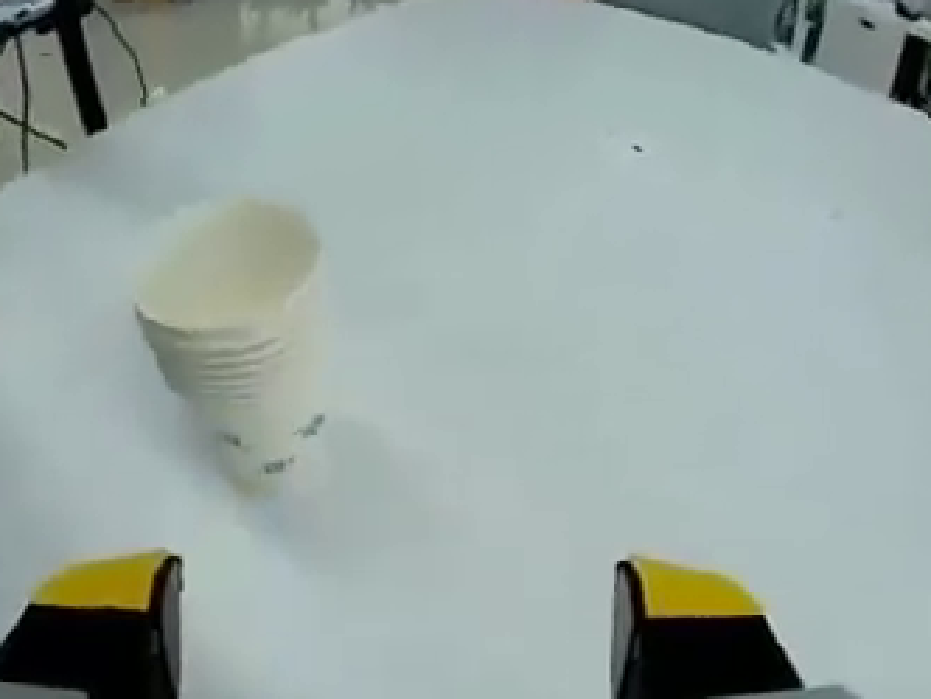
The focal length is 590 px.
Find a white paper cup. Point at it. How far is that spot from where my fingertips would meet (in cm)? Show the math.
Where the fingertips would meet: at (443, 511), depth: about 12.8 cm
White paper cup: at (231, 301), depth: about 19.4 cm
Ahead = object depth - fingertip depth = 19.4 - 12.8 = 6.6 cm
Right of the fingertips: about -6.7 cm
Down from the fingertips: about -4.5 cm
Straight-line distance = sqrt(ahead^2 + right^2 + down^2) = sqrt(6.6^2 + (-6.7)^2 + (-4.5)^2) = 10.4 cm
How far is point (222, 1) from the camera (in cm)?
400.6
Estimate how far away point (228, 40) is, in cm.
315.9
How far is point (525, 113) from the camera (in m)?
0.567
